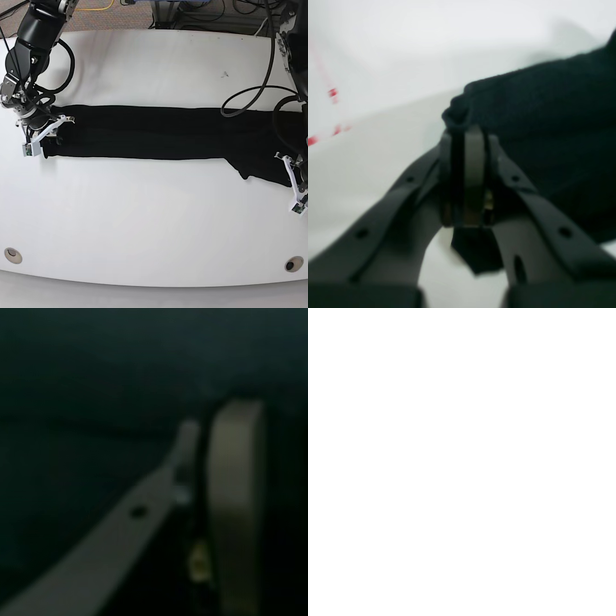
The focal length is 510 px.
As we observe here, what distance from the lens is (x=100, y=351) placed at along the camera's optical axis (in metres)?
0.14

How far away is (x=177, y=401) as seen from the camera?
130 millimetres

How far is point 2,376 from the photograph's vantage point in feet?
0.49

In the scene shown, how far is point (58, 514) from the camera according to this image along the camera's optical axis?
0.14 m

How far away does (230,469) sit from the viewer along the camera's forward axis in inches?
3.68

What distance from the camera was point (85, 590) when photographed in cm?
7.3

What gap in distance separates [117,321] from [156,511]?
0.07 meters

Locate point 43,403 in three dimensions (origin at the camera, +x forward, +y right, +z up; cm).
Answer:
(14.6, -2.7, 1.5)

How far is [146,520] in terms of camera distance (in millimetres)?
87

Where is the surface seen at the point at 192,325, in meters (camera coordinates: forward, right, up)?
(0.128, 0.010, 0.034)

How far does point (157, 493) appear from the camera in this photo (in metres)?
0.10

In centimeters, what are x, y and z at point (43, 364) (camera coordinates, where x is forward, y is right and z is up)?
(14.5, -2.7, 2.6)

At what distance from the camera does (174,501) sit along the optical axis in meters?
0.09
